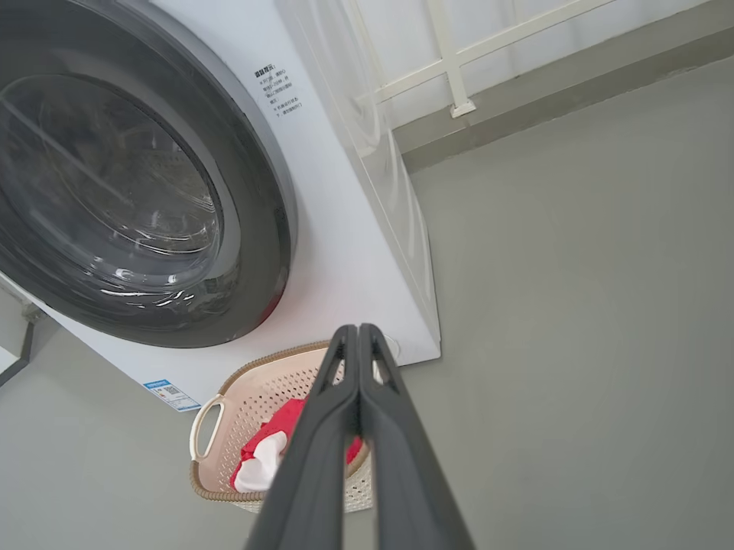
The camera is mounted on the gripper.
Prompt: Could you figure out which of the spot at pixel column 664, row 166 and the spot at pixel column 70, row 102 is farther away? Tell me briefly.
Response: Looks like the spot at pixel column 664, row 166.

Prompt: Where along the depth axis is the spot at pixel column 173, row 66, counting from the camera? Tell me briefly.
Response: Estimated at 29.7 centimeters.

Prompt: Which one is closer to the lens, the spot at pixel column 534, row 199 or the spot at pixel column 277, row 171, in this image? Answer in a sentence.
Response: The spot at pixel column 277, row 171 sits closer.

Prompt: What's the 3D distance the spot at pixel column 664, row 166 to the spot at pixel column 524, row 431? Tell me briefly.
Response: About 59.0 centimeters, straight-line.

